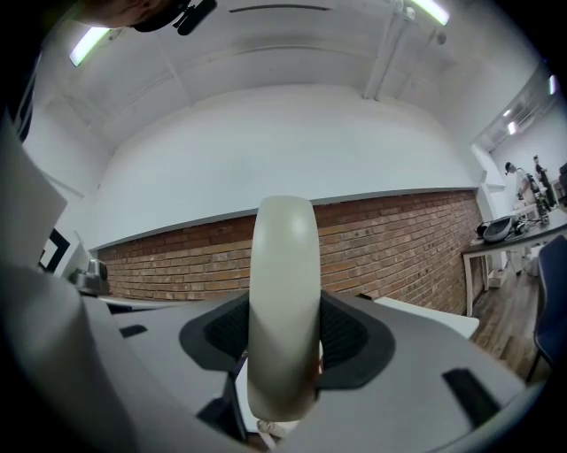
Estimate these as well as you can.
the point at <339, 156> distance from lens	848 millimetres.
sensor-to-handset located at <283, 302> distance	91 millimetres.
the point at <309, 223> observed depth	113 millimetres.
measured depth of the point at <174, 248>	818 millimetres.
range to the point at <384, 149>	890 millimetres.
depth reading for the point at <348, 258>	788 millimetres.
